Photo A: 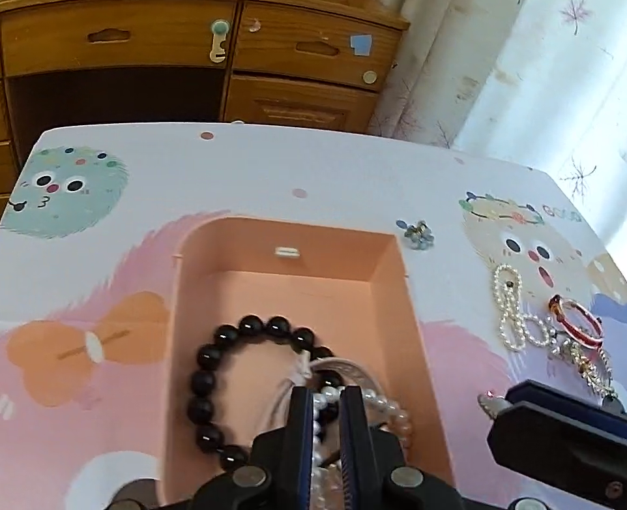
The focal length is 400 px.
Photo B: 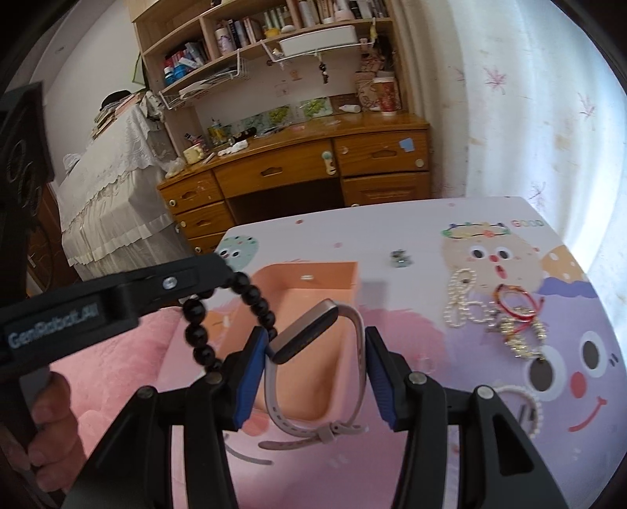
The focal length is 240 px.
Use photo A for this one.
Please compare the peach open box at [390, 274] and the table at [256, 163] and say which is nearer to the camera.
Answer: The peach open box
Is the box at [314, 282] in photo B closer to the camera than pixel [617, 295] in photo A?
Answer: Yes
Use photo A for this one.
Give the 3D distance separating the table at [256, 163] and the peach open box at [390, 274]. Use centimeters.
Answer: 17.1 cm
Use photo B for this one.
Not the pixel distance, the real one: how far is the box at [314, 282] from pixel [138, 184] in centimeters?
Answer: 115.2 cm
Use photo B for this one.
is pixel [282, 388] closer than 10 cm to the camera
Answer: No
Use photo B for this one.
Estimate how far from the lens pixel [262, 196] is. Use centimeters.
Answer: 103.8 cm
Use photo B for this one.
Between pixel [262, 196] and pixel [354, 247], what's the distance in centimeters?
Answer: 79.8 cm
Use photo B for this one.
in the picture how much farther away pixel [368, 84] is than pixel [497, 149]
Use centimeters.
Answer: 48.6 cm
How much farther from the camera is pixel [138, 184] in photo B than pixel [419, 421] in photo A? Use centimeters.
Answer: 71.6 cm
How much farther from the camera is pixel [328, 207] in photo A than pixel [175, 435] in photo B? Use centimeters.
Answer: 13.6 cm
